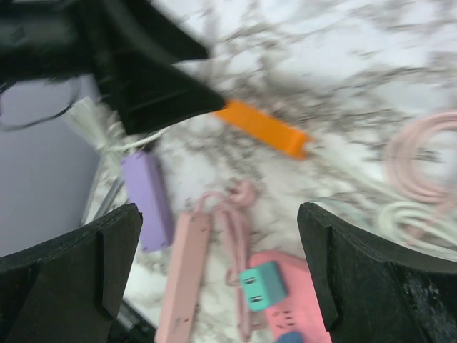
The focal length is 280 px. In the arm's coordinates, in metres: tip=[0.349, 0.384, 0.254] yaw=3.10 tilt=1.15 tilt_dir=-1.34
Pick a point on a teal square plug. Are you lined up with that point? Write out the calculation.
Teal square plug: at (262, 284)
Spot straight below the gripper: (325, 220)
Error right in the image ~ -0.043 m
Error up in the image ~ -0.062 m
Image right, in the arm's axes = (cos(yaw), sin(yaw)) = (cos(3.10), sin(3.10)) = (-0.999, 0.042)
Image up, in the arm's axes = (-sin(yaw), cos(yaw)) = (-0.042, -0.999)
Move = error right * image right + error up * image up = -0.043 * (-0.999, 0.042) + (-0.062) * (-0.042, -0.999) = (0.046, 0.060) m
Goal = tip + move = (0.349, 0.384) + (0.046, 0.060) = (0.395, 0.444) m
Distance to move = sqrt(0.046**2 + 0.060**2) = 0.076 m
Lined up (within 0.02 m)? 0.076 >= 0.02, so no
